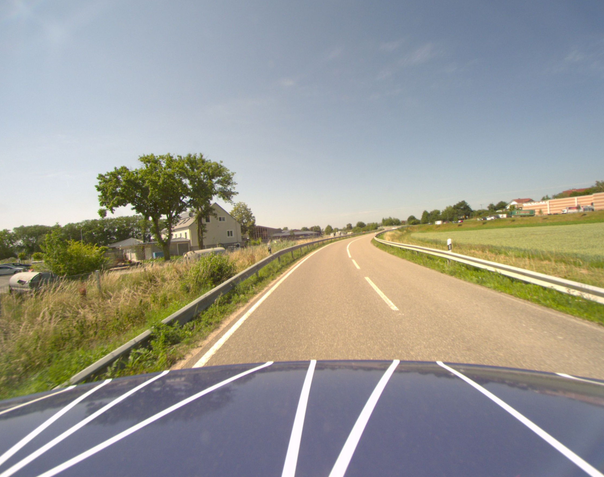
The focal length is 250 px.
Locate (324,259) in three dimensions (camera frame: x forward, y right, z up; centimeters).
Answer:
(1620, 152, -139)

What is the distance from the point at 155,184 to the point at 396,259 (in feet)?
95.2

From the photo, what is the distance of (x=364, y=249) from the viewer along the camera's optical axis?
971 inches

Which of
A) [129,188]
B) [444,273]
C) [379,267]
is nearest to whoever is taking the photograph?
[444,273]

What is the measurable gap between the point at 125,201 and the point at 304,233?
5402 centimetres

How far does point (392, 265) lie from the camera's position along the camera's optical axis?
41.0 feet

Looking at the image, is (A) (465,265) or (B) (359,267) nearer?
(A) (465,265)

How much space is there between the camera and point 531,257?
14522 millimetres

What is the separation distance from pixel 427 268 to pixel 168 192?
32.6m

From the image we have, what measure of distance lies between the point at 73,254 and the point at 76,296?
1706 centimetres

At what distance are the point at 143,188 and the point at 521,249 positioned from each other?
40430 mm

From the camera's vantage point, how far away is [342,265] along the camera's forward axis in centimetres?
1292

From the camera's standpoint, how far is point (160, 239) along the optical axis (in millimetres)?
35861

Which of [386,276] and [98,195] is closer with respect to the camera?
[386,276]

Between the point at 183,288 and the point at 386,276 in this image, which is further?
the point at 386,276

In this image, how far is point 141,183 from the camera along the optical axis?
33422mm

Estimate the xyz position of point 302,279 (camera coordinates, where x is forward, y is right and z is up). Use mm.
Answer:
(9043, 55, -1529)

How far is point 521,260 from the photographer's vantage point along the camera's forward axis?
15180mm

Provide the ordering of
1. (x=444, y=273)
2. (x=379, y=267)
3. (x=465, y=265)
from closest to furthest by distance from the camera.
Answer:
(x=465, y=265) < (x=444, y=273) < (x=379, y=267)

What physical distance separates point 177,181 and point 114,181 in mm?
7121

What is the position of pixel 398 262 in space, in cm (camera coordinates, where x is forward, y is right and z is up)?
(1349, 545, -136)

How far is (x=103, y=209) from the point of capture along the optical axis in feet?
101

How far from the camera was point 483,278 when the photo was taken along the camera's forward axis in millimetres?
7501
